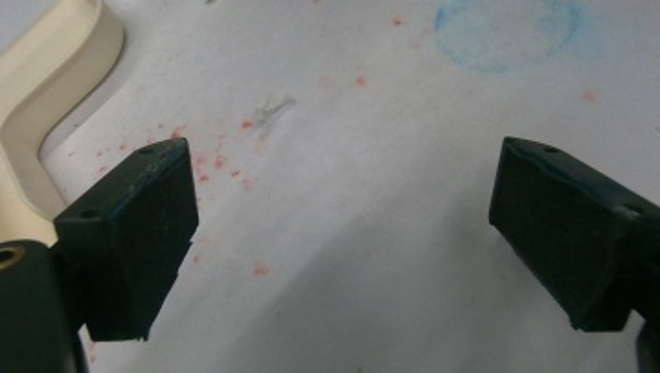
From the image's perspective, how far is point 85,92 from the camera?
184 millimetres

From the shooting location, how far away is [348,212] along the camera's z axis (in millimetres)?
120

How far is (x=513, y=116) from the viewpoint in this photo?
11.8 centimetres

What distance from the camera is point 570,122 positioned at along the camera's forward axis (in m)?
0.113

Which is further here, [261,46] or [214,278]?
[261,46]

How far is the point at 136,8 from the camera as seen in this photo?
211mm

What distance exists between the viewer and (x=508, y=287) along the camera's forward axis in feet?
0.323

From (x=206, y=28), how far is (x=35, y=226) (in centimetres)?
11.0

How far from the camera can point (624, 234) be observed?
6.3cm

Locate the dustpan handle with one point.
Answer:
(15,105)

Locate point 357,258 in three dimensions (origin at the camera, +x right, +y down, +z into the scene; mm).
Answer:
(8, 20, 113)

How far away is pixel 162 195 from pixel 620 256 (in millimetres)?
86

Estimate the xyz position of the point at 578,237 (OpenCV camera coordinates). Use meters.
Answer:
(0.044, 0.009, 0.072)

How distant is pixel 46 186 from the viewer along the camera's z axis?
6.09 inches

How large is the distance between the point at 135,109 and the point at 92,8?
0.272 ft

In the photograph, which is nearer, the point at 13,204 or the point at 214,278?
the point at 214,278

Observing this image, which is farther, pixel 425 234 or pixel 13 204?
pixel 13 204

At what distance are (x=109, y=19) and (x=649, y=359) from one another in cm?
22.5
